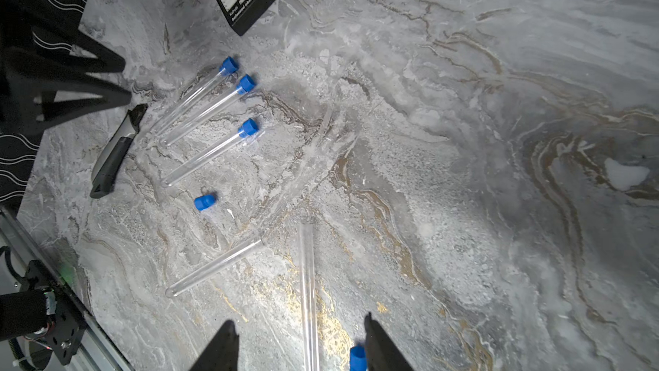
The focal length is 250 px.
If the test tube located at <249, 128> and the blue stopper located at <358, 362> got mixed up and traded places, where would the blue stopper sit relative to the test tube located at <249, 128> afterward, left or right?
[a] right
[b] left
[b] left
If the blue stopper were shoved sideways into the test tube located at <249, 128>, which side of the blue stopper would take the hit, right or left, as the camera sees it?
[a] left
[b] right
[a] left
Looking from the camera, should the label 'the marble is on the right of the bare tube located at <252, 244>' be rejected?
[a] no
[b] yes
[a] no
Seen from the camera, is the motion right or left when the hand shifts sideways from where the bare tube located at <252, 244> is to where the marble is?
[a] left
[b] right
[b] right
